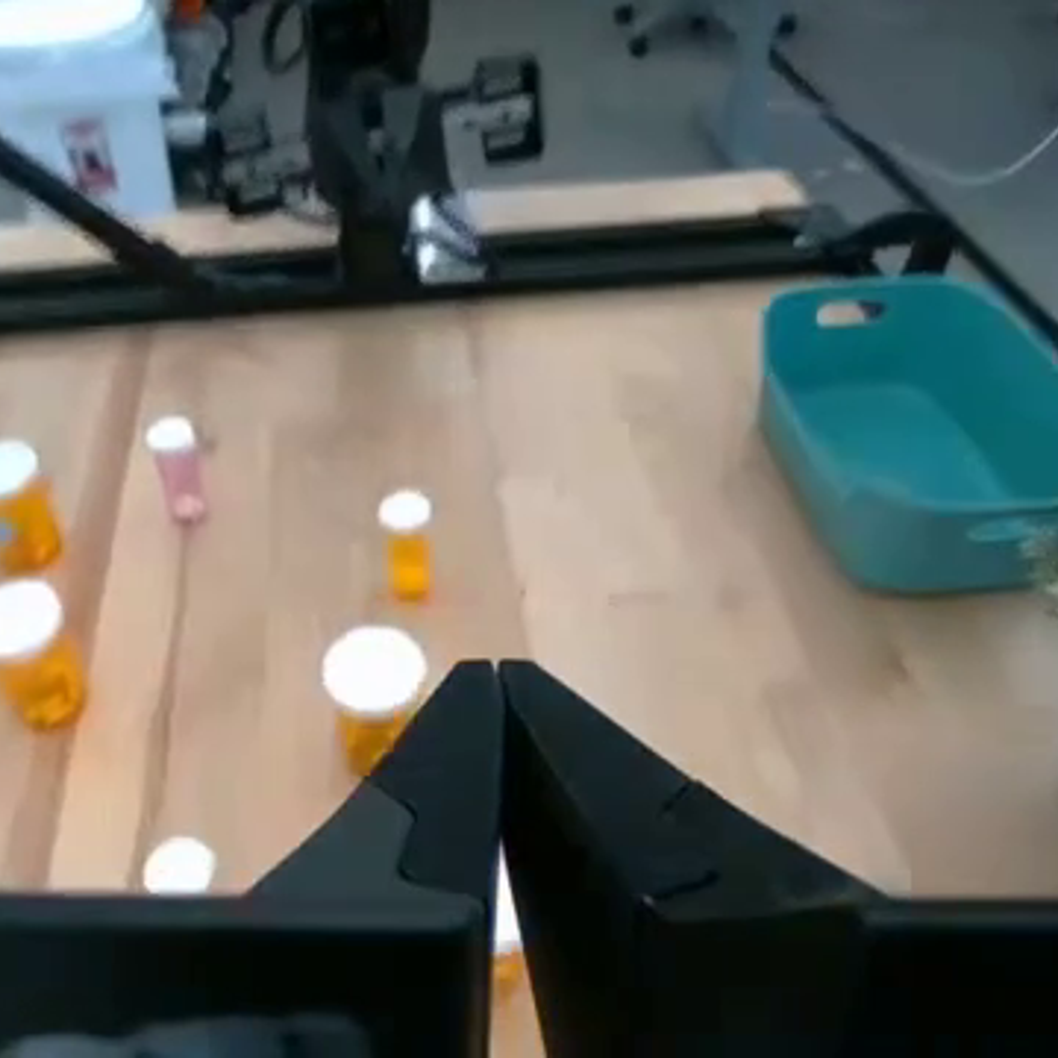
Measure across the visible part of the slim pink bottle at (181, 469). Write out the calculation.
True size ≈ 6.6 cm
Opposite edges: (164, 418), (197, 518)
Apparent size = √((197 − 164)² + (518 − 418)²) = 105 px
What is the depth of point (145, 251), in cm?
69.9
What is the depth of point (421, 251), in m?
0.739
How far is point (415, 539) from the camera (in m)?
0.494
